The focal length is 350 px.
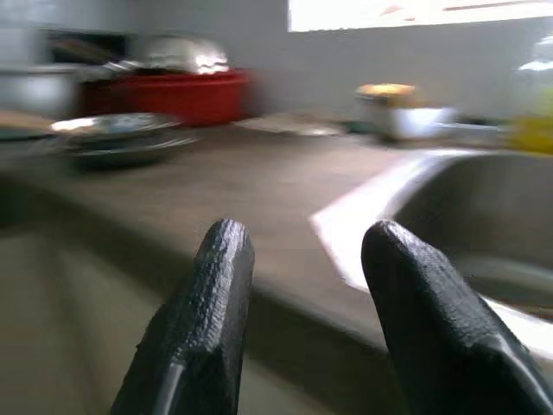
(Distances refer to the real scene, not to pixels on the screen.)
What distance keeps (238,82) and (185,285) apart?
81.6 centimetres

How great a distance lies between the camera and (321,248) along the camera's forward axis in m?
0.26

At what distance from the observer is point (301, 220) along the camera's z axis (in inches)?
12.31

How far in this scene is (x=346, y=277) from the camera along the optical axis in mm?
223

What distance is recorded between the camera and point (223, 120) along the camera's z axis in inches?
32.85

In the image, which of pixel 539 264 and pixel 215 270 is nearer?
pixel 215 270

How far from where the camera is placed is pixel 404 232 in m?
0.09

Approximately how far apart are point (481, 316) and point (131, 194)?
377 mm

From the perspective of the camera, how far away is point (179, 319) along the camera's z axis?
0.200 ft

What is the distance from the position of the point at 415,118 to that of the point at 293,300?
488 mm

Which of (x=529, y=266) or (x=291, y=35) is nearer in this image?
(x=529, y=266)

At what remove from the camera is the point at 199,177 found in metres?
0.44

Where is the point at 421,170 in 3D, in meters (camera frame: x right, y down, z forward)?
(0.192, -0.043, 0.463)

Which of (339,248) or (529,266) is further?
(529,266)

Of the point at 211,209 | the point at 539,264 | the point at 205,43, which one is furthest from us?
the point at 205,43

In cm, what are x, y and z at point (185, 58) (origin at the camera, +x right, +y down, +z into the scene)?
(-20.7, -32.8, 79.2)

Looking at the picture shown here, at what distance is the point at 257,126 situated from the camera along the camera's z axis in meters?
0.79

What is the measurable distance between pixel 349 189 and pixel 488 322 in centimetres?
33.8

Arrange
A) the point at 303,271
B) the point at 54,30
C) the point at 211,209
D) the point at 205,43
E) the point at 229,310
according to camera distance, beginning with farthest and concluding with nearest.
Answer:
the point at 54,30
the point at 205,43
the point at 211,209
the point at 303,271
the point at 229,310

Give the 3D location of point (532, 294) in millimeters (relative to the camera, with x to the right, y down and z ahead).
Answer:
(381, 136, 519)

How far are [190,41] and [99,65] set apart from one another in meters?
0.22

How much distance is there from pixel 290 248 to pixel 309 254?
1.6 centimetres

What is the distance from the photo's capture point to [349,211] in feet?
1.09
